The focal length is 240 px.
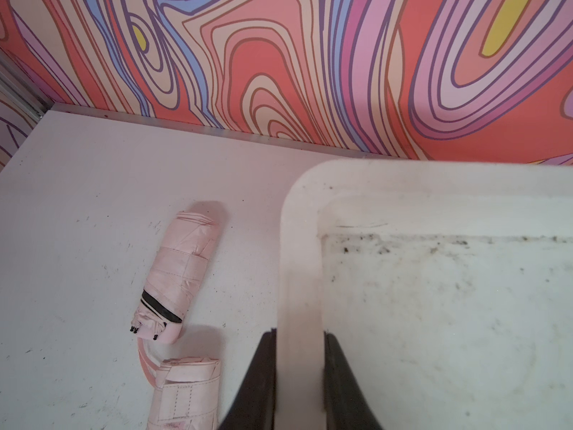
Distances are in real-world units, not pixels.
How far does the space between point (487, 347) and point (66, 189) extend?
54.2 cm

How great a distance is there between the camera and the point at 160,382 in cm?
26.5

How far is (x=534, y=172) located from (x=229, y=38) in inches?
14.68

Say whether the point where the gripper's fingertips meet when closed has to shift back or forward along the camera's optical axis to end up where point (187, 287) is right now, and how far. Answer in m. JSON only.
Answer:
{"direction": "forward", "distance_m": 0.217}

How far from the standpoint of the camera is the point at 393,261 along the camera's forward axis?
0.116 m

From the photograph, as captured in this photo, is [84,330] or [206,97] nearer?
[84,330]

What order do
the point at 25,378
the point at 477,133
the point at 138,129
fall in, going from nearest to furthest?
1. the point at 25,378
2. the point at 477,133
3. the point at 138,129

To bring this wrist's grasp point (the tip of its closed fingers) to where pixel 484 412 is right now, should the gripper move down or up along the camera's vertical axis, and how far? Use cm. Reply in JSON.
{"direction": "down", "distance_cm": 2.9}

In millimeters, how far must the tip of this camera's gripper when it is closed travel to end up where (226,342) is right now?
259

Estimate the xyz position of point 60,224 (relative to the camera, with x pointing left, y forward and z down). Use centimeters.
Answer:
(34.0, 37.9, 1.3)

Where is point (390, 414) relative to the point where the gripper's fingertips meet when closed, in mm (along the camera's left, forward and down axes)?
(-39, 3, 28)

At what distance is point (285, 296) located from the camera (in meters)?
0.083

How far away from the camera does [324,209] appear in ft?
0.307

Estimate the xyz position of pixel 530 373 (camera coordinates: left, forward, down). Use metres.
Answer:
(-0.109, 0.103, 0.066)

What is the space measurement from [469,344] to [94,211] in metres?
0.477

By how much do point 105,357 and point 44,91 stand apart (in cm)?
49.2

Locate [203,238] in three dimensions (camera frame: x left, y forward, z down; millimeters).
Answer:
(111, 332, 29)

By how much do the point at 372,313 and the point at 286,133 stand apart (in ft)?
1.335

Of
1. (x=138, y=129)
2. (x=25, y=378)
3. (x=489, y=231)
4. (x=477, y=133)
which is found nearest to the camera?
(x=489, y=231)

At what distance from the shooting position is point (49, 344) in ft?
1.032

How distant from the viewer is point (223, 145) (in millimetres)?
445

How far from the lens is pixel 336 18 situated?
296 mm

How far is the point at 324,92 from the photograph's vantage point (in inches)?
15.02

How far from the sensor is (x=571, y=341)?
0.350 ft

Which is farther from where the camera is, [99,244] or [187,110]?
[187,110]

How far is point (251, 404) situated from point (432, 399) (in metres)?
0.083

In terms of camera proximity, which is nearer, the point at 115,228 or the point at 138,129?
the point at 115,228
